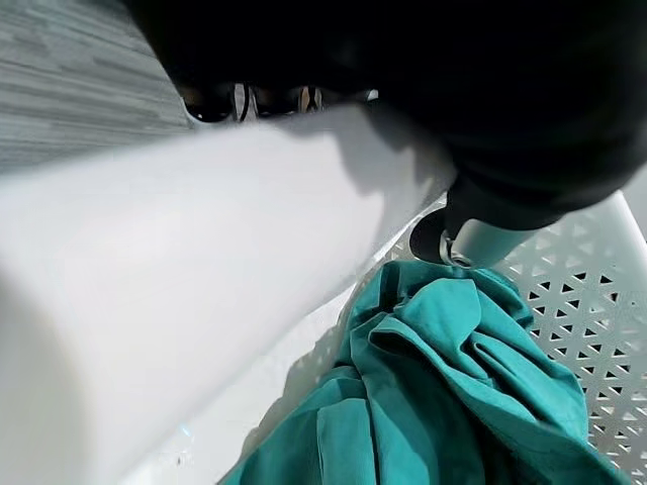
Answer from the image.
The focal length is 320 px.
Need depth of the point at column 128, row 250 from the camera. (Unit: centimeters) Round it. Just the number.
5
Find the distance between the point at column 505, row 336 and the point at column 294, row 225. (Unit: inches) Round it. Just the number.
6
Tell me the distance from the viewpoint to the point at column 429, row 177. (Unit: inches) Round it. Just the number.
3
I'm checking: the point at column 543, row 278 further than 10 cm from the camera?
yes
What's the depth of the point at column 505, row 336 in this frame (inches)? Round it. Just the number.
7
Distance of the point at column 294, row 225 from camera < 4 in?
yes
